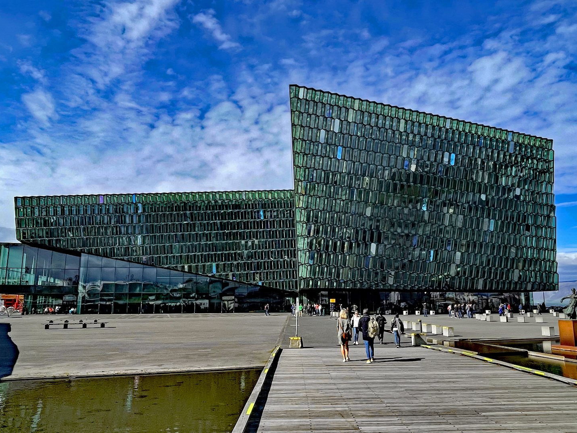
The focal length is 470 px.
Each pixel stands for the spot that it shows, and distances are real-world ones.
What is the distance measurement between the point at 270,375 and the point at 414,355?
728 centimetres

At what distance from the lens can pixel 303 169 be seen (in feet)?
234

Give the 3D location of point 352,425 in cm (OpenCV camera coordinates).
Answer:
(111, 367, 818)

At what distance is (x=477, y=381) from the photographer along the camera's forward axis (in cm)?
1226

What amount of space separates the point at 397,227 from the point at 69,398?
6658cm

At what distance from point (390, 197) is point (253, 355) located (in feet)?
191

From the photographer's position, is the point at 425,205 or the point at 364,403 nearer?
the point at 364,403

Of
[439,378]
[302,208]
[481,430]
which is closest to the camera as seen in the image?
[481,430]

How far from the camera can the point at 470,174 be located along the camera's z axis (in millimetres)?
79435

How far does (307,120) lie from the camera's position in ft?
234

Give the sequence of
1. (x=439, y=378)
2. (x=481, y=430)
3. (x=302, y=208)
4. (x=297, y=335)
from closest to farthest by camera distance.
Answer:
1. (x=481, y=430)
2. (x=439, y=378)
3. (x=297, y=335)
4. (x=302, y=208)

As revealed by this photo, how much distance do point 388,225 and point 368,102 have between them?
19.9m

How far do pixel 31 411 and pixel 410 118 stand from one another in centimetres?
7375

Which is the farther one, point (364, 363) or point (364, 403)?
point (364, 363)

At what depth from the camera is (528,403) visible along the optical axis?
9744 millimetres

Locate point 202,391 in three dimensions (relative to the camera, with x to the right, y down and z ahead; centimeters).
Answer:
(-236, 482, 1284)

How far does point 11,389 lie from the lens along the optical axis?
43.5 feet

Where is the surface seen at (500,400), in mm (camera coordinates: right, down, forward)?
(4578, 3961, 10092)

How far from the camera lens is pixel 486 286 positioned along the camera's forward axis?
7915 centimetres

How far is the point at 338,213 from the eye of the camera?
236 feet

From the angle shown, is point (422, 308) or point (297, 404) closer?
point (297, 404)

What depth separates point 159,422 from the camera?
9.87 metres

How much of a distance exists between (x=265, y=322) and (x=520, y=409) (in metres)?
39.1
